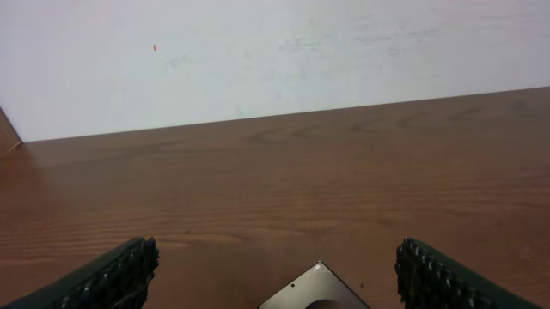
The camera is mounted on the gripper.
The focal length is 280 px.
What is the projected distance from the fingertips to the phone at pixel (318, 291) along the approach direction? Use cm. 9.8 cm
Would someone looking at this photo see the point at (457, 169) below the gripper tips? no
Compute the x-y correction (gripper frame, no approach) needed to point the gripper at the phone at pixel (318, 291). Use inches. right: 1.5 in; down: 5.7 in
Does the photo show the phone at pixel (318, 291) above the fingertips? no
